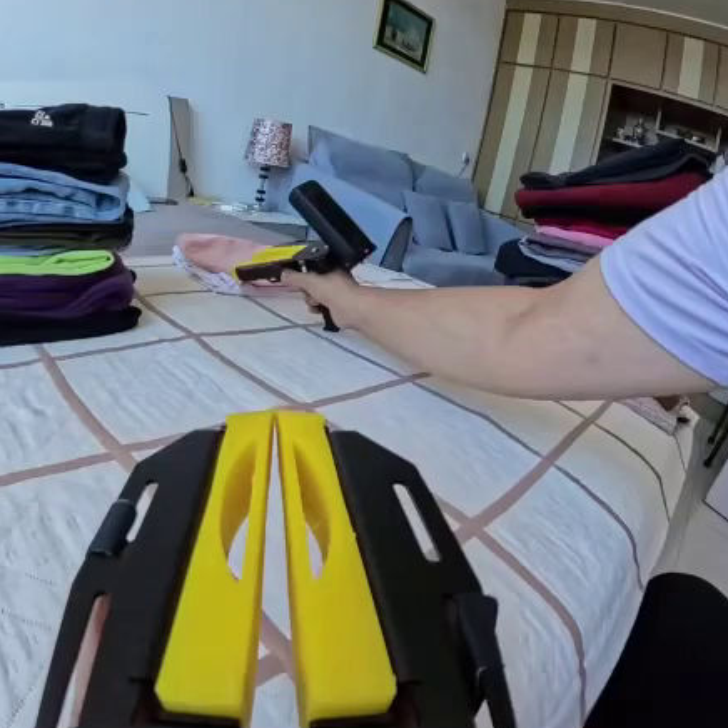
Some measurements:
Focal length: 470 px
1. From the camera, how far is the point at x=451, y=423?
50.5 centimetres
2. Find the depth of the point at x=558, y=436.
55.4 centimetres
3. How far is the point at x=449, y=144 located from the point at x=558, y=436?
366.0 centimetres
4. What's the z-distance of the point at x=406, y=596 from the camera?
7.4 centimetres
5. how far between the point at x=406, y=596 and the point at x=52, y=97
232.7 centimetres
